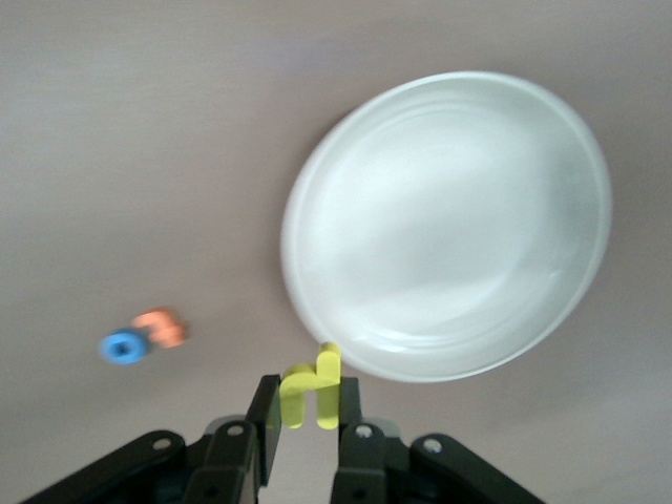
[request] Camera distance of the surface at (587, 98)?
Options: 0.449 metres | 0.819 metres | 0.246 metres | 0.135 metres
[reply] 0.246 metres
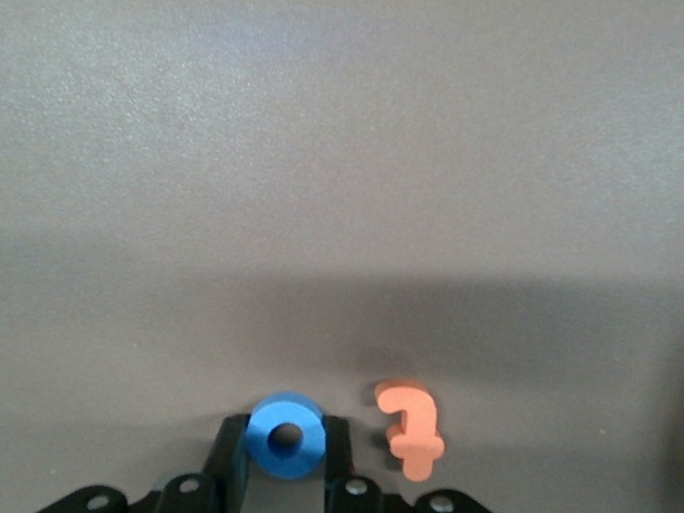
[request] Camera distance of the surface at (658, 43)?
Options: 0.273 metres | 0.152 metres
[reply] 0.152 metres
